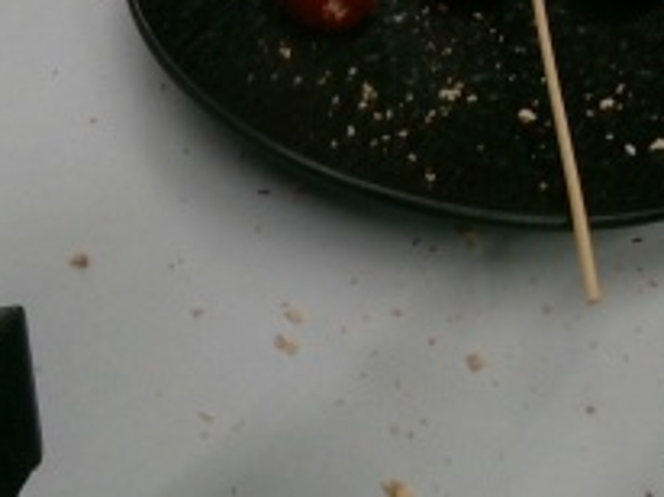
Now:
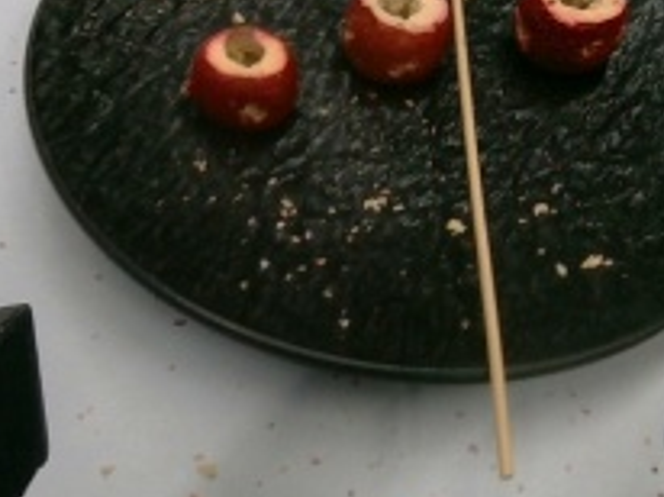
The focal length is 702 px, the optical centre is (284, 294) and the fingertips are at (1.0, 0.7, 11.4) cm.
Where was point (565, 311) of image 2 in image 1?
[637, 179]
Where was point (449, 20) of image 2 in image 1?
out of view
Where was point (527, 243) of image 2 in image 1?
[595, 130]
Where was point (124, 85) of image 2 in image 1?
out of view
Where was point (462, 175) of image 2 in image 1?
[533, 73]
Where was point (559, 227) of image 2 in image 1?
[625, 119]
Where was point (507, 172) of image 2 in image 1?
[572, 76]
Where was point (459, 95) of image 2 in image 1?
[528, 4]
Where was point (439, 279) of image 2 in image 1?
[514, 154]
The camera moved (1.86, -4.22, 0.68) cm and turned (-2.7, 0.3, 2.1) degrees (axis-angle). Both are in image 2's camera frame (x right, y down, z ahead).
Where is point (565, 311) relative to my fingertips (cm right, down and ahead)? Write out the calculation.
Same point in image 1: (637, 179)
Lens distortion: small
Corrected for the turn = (637, 179) rotated by (2.7, -0.3, -2.1) degrees = (631, 132)
Shift in y = 132 - 311 = -179 px
Pixels from centre = 132 - 294 = -162 px
Depth = (focal length * move down - pixels from centre * move ahead) / shift = (702 * (-4.22) - (-162) * 0.68) / (-179) = (-2962.44 - (-110.16)) / (-179) = -2852.28 / (-179) = 15.9 cm
Right of the camera = (x - centre x) * depth / focal length = (565 - 284) * 15.9 / 702 = 6.4 cm
Down from the camera = (y - centre y) * depth / focal length = (311 - 294) * 15.9 / 702 = 0.4 cm
From the fingertips = (right, down, depth) - fingertips = (6.4, 0.4, 15.9) - (1.0, 0.7, 11.4) = (5.4, -0.3, 4.5) cm
Would the fingertips close on that exact spot? no
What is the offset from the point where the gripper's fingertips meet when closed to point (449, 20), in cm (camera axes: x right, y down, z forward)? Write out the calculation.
Same point in image 1: out of view, so can't triangulate
Depth ~ 20.1 cm
Right of the camera = (x - centre x) * depth / focal length = (449 - 284) * 20.1 / 702 = 4.7 cm
Down from the camera = (y - centre y) * depth / focal length = (20 - 294) * 20.1 / 702 = -7.8 cm
From the fingertips = (right, down, depth) - fingertips = (4.7, -7.8, 20.1) - (1.0, 0.7, 11.4) = (3.7, -8.5, 8.7) cm
Would the fingertips close on that exact spot? no
